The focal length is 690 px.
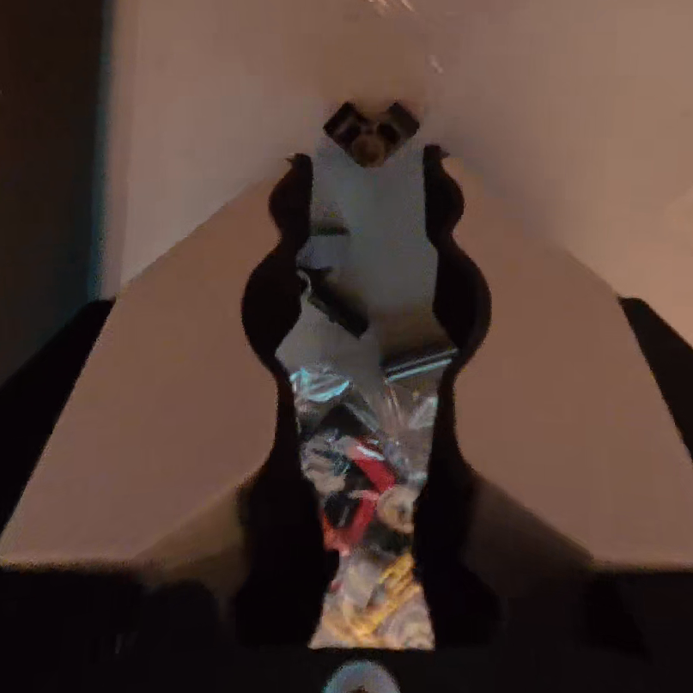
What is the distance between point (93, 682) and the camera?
0.185 feet

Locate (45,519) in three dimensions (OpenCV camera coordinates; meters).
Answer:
(-0.028, 0.016, 0.071)

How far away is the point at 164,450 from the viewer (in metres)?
0.076

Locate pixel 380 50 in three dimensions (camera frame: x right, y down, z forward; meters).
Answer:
(0.008, -0.067, 0.146)

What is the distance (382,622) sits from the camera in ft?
0.637

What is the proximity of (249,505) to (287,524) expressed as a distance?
0.011 metres

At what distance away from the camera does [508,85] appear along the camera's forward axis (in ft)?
0.469

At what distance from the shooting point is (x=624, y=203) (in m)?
0.148

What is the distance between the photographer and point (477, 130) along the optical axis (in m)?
0.148

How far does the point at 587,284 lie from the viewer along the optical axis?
9.5 cm

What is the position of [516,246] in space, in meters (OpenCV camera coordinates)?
(0.026, -0.016, 0.102)

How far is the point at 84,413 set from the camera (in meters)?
0.080

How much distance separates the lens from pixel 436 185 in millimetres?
122
